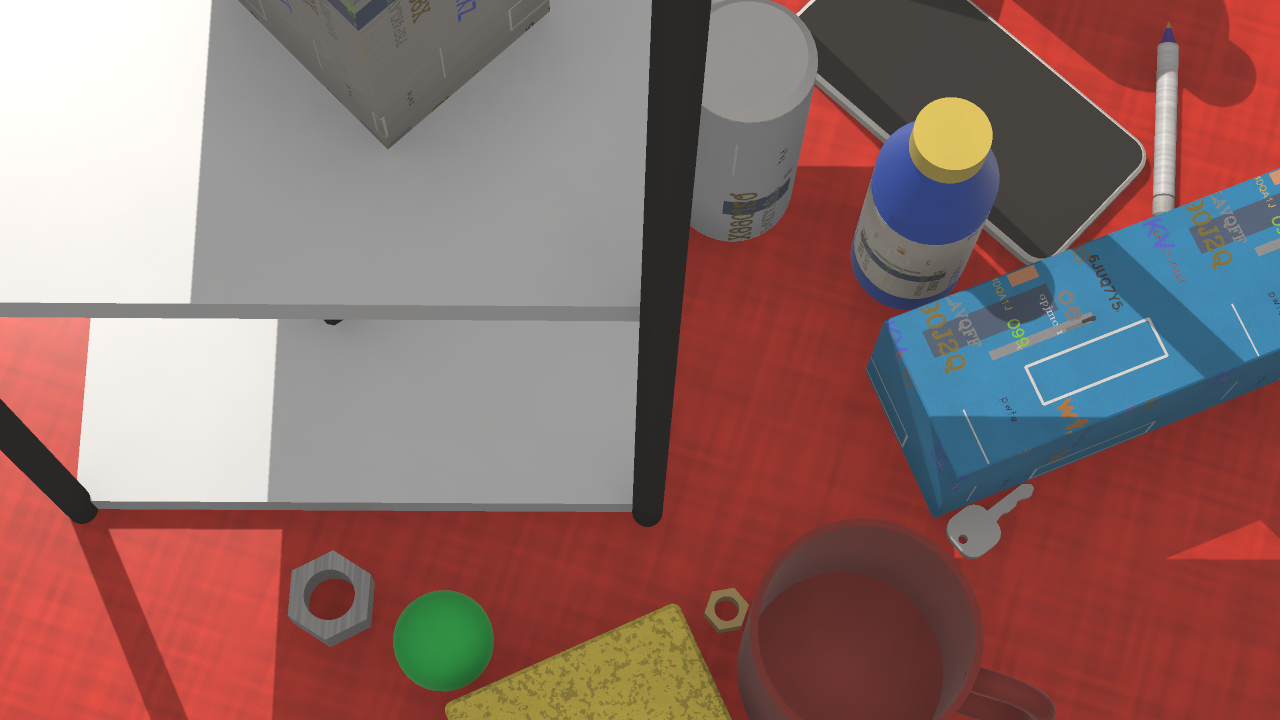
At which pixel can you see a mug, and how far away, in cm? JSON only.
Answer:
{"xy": [872, 634], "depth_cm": 88.1}

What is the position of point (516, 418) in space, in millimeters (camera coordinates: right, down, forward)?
(-52, 24, 897)

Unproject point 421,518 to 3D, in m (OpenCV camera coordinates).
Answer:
(-0.091, 0.066, 0.897)

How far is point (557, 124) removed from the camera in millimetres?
668

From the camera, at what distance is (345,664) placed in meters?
0.878

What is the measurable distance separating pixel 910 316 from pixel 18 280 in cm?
36.1

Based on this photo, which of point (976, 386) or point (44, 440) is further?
point (44, 440)

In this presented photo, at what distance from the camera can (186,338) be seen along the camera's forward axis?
90.6 cm

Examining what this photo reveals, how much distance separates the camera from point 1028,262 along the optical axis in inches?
36.63

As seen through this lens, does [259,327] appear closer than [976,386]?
No

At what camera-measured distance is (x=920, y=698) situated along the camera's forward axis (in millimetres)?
873

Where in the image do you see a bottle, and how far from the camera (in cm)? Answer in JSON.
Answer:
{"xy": [926, 205], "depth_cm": 83.1}

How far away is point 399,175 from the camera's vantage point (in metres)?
0.662

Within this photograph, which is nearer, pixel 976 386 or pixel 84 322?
pixel 976 386

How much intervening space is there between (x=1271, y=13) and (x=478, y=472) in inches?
16.44

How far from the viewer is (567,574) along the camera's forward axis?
2.923ft

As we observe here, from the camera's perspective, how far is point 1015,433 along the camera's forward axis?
0.841 metres

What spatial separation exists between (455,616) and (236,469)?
0.118 metres

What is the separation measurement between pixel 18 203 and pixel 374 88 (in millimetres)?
123
